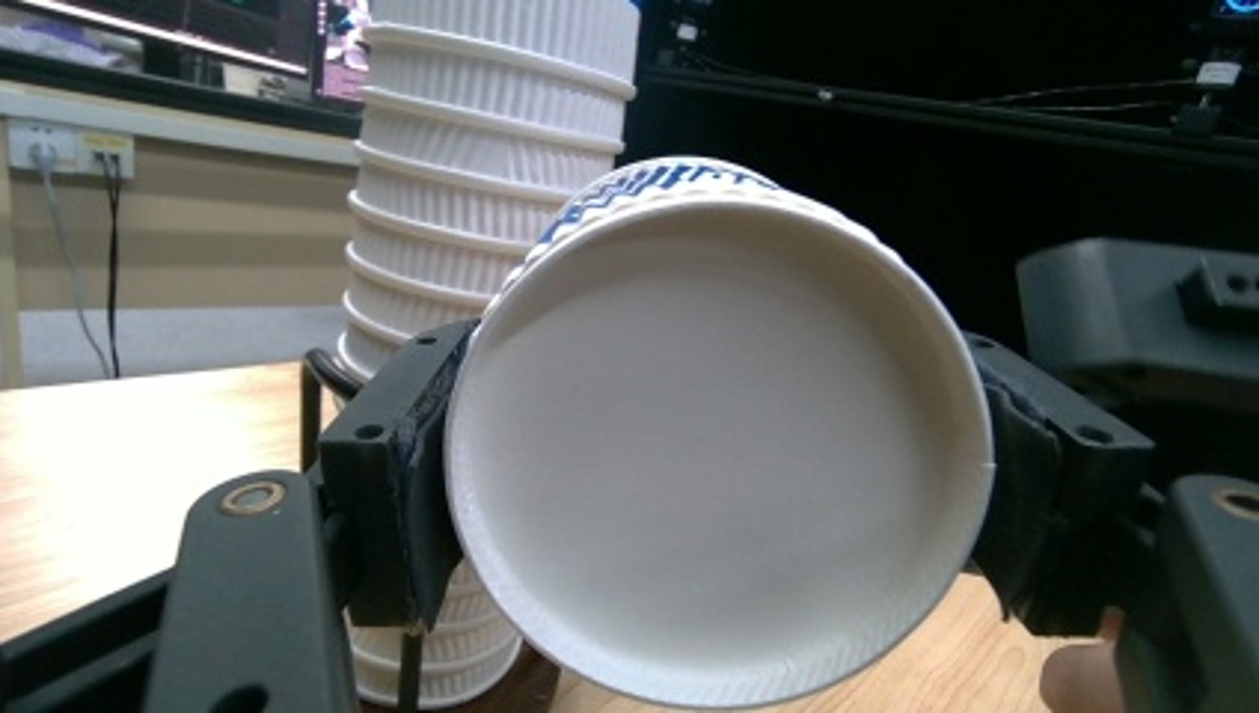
The paper cup located at (720, 450) width in centimeters? Tell me briefly. The paper cup located at (720, 450): about 6.6 cm.
Estimate the distance between the camera and the paper cup located at (720, 450). I need it in centimeters. Answer in a sentence. I'd estimate 8.1 cm.
